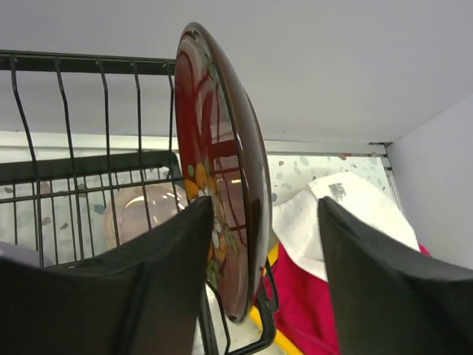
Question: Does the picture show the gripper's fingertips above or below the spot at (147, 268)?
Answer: above

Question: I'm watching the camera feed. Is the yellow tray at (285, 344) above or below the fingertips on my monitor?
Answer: below

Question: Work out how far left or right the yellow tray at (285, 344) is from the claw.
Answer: right by 0.023 metres

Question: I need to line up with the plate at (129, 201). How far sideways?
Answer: left by 0.120 metres

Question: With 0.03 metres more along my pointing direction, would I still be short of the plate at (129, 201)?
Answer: yes

